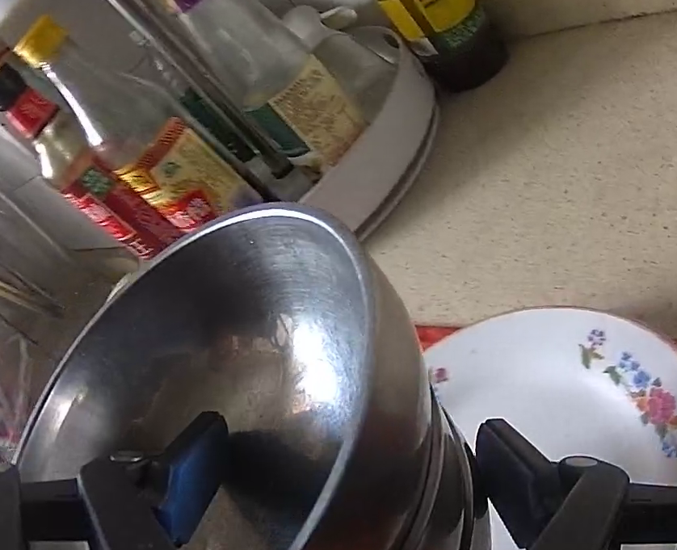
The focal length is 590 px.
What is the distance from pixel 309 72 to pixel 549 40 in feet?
0.709

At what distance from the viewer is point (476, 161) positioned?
16.20 inches

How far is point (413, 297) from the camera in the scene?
0.367 m

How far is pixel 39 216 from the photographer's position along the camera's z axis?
58.7 centimetres

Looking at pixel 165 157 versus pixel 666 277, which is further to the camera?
pixel 165 157

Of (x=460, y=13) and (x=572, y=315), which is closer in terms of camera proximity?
(x=572, y=315)

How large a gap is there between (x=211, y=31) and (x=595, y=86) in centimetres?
26.2

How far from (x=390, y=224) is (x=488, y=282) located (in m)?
0.112

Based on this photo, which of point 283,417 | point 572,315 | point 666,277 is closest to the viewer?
point 283,417

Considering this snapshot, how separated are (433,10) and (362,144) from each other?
130mm

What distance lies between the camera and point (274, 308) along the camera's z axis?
15.7 centimetres

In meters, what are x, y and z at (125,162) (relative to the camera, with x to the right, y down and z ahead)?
(-0.140, -0.074, 0.376)

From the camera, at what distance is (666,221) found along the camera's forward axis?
280 mm

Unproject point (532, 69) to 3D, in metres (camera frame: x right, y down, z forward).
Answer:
(0.153, -0.163, 0.440)

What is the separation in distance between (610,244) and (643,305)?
4.6cm

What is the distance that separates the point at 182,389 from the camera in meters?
0.167

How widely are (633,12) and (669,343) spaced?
0.323 m

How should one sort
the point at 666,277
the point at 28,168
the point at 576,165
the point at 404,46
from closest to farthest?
1. the point at 666,277
2. the point at 576,165
3. the point at 404,46
4. the point at 28,168

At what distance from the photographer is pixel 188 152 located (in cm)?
38.5

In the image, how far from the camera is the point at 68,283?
67.7 cm

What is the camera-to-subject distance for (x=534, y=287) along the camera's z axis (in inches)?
12.33

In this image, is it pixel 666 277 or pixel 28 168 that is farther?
pixel 28 168

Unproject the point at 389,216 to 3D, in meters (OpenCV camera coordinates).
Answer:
(0.037, -0.043, 0.434)
